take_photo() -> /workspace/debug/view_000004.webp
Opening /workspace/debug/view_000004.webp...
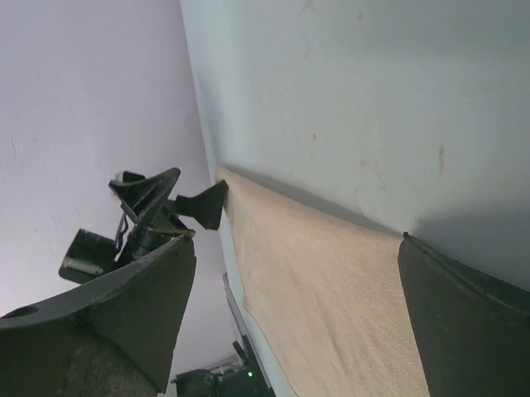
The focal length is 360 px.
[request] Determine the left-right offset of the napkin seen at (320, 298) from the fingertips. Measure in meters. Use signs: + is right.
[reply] +0.016
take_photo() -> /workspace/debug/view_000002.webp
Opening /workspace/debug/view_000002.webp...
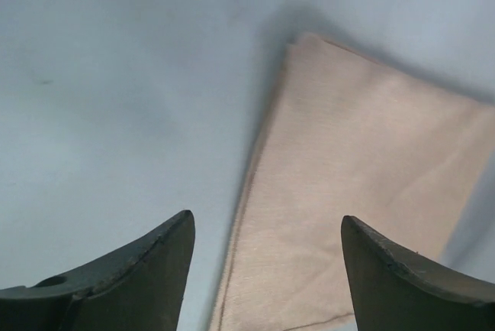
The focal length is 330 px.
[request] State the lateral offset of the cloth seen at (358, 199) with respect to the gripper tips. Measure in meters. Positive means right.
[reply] +0.076
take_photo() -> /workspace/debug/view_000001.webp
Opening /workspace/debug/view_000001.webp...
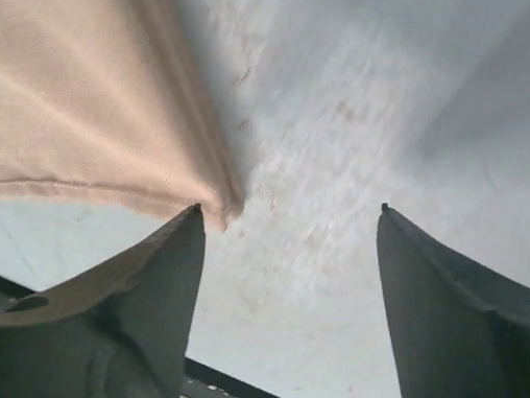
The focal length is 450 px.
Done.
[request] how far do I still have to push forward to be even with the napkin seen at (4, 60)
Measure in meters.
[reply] 0.056
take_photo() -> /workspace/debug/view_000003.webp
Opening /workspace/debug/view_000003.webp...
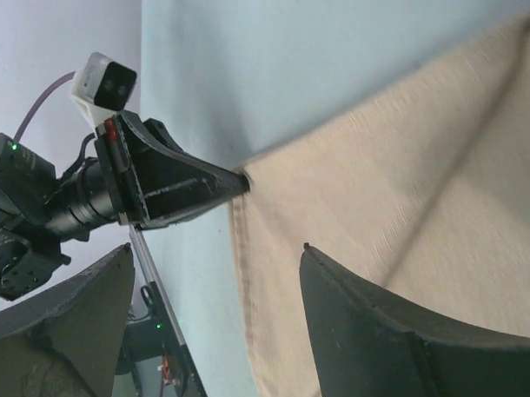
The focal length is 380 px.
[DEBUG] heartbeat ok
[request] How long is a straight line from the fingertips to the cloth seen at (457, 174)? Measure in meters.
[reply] 0.099
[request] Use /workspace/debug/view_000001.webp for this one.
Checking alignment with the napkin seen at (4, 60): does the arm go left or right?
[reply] left
